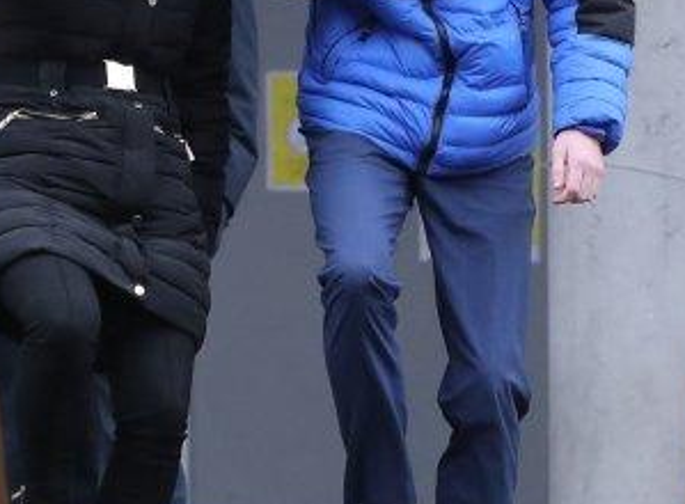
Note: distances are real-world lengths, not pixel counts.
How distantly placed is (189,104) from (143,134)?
51 cm

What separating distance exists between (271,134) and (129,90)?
37.4ft

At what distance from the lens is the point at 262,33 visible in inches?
1105

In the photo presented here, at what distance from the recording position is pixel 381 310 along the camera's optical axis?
15962mm

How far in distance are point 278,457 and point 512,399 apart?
11.3 m

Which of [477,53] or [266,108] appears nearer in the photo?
[477,53]

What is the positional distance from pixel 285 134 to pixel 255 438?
1.00 m

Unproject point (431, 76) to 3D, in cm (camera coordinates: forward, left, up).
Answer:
(1630, -16, 32)

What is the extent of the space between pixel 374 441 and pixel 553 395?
8.47m

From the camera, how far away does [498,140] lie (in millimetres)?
16314

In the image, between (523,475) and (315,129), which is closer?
(315,129)

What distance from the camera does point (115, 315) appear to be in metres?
16.1

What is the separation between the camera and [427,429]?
89.5ft

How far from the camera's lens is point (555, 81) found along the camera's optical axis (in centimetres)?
1636

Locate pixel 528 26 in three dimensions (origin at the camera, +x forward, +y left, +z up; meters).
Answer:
(16.59, -0.34, 0.42)

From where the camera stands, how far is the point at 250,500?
2732 centimetres

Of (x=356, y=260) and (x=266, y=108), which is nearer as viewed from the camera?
(x=356, y=260)

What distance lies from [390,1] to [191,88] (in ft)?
2.06

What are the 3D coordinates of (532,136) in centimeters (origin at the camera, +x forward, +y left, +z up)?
(1655, -35, 21)

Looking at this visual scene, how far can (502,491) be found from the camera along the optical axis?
16083 mm

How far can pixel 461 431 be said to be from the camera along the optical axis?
52.9 feet
